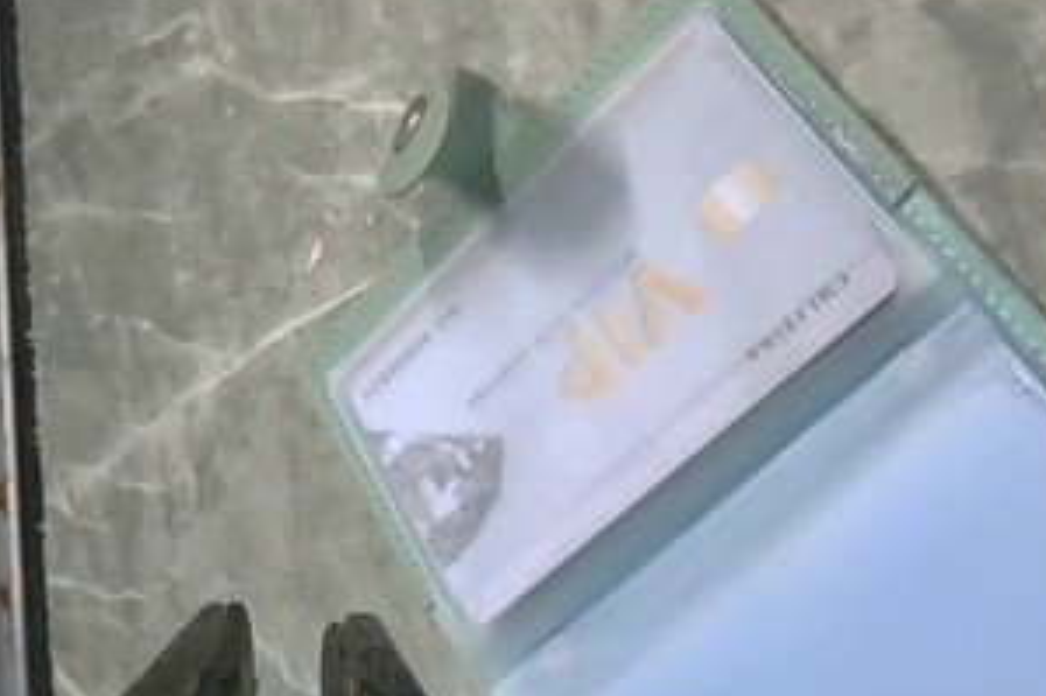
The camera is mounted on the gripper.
Estimate the real-world distance between the white credit card located at <697, 246> and the card holder located at <935, 613>. (Unit: cm) Digits only.

6.4

